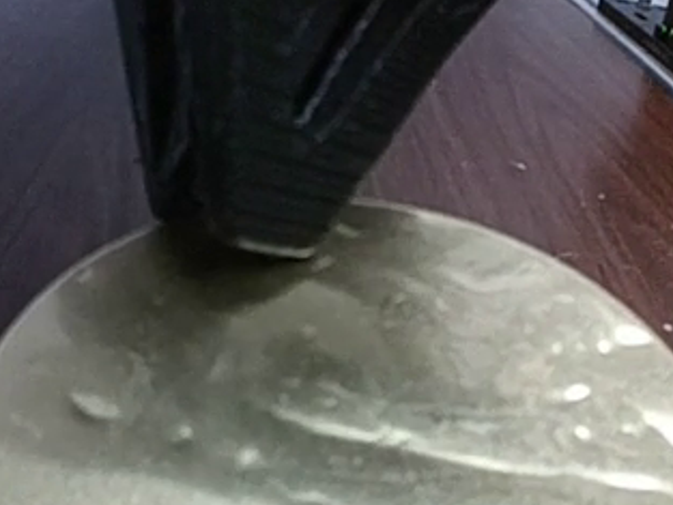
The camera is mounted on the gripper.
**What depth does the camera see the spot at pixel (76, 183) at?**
The depth of the spot at pixel (76, 183) is 22.5 centimeters.

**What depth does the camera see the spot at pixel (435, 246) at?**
The depth of the spot at pixel (435, 246) is 9.6 centimeters.

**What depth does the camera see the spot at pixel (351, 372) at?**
The depth of the spot at pixel (351, 372) is 7.6 centimeters.

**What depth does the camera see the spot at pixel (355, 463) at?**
The depth of the spot at pixel (355, 463) is 6.6 centimeters.

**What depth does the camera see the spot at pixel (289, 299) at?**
The depth of the spot at pixel (289, 299) is 8.5 centimeters.

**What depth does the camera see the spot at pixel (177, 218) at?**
The depth of the spot at pixel (177, 218) is 9.4 centimeters.

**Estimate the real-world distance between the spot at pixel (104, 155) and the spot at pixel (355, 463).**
The estimated distance from the spot at pixel (355, 463) to the spot at pixel (104, 155) is 20.1 centimeters.

